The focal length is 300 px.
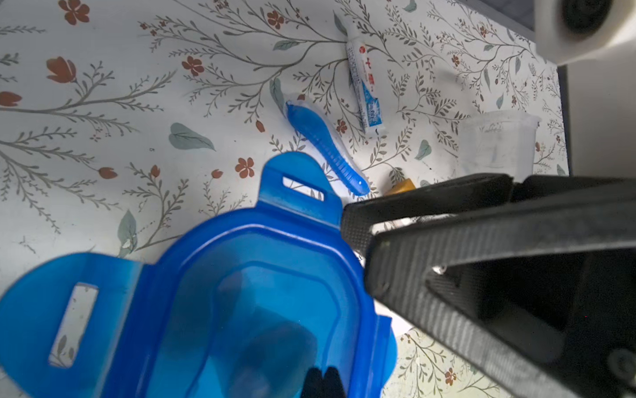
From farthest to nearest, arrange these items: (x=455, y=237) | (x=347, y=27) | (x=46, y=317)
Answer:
1. (x=347, y=27)
2. (x=46, y=317)
3. (x=455, y=237)

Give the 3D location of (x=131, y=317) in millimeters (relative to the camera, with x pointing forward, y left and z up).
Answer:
(191, 122, -73)

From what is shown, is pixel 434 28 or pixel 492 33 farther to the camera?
pixel 492 33

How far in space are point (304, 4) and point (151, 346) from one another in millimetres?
299

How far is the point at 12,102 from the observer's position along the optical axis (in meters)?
0.177

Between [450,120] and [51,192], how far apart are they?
1.310 feet

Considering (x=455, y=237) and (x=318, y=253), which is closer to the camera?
(x=455, y=237)

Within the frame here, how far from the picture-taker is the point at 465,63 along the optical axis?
1.359ft

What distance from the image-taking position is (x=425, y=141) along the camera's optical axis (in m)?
0.355

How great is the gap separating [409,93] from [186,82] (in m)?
0.241

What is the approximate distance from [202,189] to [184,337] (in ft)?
0.326

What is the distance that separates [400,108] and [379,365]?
25.5 centimetres

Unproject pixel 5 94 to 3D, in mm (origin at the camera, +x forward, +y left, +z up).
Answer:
(176, 182, 56)

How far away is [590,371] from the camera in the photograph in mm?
63

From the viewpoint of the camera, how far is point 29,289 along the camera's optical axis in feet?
0.555

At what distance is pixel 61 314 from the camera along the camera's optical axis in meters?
0.174

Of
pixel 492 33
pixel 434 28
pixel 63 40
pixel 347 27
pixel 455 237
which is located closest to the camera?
pixel 455 237

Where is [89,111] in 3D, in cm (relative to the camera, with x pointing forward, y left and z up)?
(19.5, 14.8, 5.2)

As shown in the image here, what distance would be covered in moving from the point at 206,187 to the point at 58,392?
14.4 centimetres

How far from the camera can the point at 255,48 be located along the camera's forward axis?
25.9 cm

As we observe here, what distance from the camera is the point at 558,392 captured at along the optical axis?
63 mm

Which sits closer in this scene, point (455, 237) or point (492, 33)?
point (455, 237)

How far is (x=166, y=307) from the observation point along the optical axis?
0.658ft
